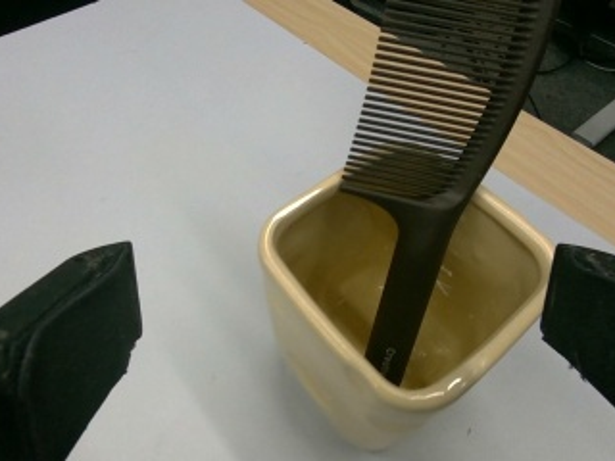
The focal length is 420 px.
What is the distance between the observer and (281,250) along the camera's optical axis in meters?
0.153

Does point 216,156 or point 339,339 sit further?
point 216,156

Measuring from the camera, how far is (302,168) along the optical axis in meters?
0.306

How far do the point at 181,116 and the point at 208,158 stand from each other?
0.055 m

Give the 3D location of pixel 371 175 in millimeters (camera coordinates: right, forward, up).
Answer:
(23, 148, 19)

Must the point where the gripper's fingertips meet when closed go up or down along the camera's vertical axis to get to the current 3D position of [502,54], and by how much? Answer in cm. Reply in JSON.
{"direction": "up", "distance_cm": 5.8}

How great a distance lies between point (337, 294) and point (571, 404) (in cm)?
13.1

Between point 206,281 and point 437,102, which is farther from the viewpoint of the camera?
point 206,281

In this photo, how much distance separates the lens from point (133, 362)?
22.7cm

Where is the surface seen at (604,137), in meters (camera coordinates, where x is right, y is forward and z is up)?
(0.883, 1.239, 0.278)

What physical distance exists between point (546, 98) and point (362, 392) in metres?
1.553

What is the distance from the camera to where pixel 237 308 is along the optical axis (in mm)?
245

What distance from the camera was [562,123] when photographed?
51.77 inches

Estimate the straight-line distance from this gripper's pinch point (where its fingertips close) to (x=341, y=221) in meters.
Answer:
0.066

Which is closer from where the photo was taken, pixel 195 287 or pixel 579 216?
pixel 195 287

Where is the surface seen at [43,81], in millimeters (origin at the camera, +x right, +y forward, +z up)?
(-233, 364, 131)

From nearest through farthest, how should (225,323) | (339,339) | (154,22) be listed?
(339,339)
(225,323)
(154,22)

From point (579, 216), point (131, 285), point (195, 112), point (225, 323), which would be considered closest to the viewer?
point (131, 285)

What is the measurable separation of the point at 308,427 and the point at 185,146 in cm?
21.8

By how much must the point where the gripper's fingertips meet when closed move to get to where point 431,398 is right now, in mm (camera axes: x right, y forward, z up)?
(25, 0, -39)

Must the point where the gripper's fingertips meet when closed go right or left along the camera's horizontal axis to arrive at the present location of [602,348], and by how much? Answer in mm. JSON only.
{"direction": "right", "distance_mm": 46}

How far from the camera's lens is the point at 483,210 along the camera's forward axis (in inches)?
5.98

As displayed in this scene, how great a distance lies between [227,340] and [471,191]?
0.513ft

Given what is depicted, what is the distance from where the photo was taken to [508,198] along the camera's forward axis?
288 mm

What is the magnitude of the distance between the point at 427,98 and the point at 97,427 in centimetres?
21.6

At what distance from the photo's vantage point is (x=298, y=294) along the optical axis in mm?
130

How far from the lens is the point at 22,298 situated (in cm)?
6.3
